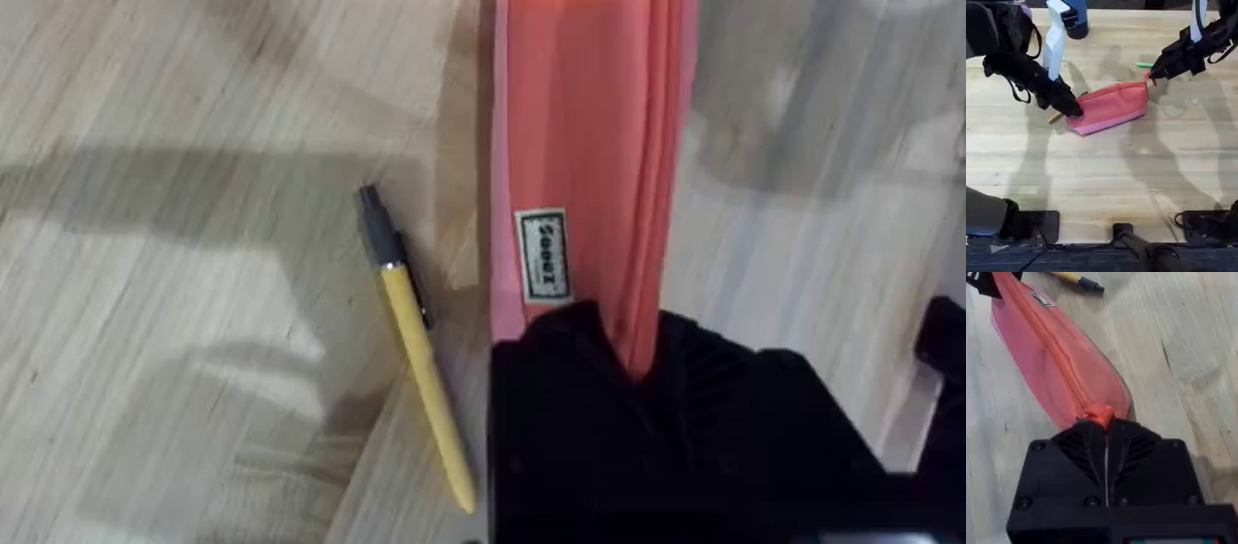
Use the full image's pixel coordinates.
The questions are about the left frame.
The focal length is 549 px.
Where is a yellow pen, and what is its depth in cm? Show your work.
Position in the image: (414, 346)
Edge pixels: (366, 187), (473, 507)
Apparent span = sqrt((473 - 366)^2 + (507 - 187)^2) = 337 px
Actual span: about 14.6 cm
Depth = focal length * actual span / apparent span = 549 * 14.6 / 337 = 23.8 cm
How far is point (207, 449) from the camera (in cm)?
20.7
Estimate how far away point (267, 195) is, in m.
0.211
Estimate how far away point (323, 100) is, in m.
0.218
